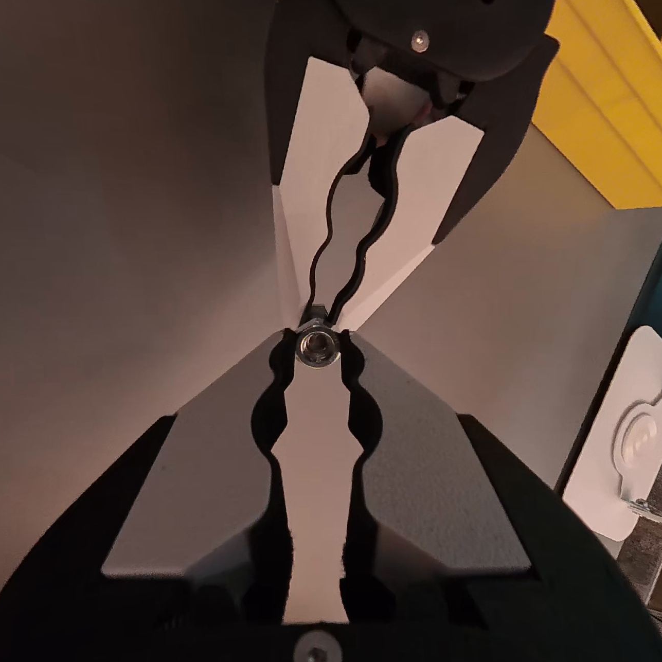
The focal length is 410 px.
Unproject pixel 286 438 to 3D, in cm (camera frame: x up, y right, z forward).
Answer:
(-7.4, -3.1, 27.3)

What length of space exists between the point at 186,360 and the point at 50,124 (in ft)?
0.423

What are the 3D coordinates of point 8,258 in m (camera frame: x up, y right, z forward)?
(0.033, -0.154, 0.198)

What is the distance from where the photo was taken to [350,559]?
0.300 metres

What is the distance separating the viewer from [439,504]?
7.1 cm

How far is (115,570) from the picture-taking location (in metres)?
0.059

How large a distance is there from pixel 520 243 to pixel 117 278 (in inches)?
12.14

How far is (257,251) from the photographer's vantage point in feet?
0.836

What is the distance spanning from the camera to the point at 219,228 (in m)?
0.243

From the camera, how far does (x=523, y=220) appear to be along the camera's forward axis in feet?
1.178

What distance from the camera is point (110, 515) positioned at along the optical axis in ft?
0.223

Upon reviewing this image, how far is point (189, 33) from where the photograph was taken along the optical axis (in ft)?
0.754

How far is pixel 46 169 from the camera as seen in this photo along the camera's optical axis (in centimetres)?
20.3

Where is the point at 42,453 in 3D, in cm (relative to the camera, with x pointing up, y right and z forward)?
(-6.5, -15.1, 20.8)
